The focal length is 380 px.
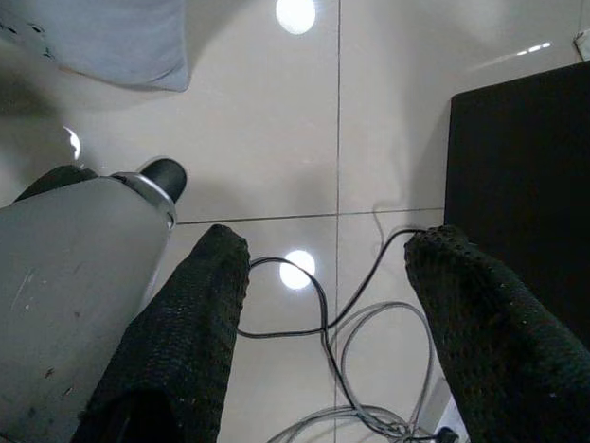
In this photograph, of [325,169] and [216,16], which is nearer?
[216,16]

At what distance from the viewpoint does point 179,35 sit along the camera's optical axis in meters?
0.474

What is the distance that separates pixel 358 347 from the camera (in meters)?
0.753

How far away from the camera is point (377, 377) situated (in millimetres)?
777

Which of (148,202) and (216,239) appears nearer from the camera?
(216,239)

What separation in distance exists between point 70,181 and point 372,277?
0.605 meters

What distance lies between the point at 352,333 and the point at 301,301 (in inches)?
5.13

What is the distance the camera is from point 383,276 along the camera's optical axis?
749 millimetres

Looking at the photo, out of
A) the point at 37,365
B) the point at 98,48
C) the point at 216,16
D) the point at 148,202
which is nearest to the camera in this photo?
the point at 37,365

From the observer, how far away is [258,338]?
27.33 inches

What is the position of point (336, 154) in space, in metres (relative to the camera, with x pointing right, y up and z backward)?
(0.075, 0.121, -0.687)

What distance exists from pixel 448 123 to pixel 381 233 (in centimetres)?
26.1

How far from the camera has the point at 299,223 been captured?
68.4 centimetres

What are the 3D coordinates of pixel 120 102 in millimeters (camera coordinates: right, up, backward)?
(-264, 180, -570)

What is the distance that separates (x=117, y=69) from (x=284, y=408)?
64.5cm

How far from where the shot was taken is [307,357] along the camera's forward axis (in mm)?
726

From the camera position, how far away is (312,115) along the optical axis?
663 mm

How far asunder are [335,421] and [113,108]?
2.309 ft

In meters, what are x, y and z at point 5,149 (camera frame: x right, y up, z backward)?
(-0.412, 0.103, -0.538)

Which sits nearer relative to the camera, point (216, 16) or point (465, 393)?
point (465, 393)

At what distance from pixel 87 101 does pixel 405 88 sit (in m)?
0.545

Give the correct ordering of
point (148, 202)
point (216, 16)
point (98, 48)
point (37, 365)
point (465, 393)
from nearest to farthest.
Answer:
point (465, 393) → point (37, 365) → point (148, 202) → point (98, 48) → point (216, 16)

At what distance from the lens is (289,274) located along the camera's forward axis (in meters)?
0.691
